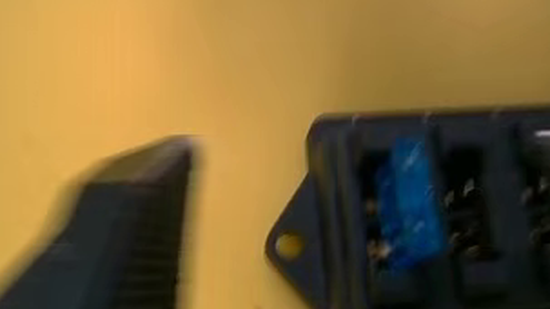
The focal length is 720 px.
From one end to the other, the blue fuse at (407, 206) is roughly 0.8 in.
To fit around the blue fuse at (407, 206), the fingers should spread 0.4 in.
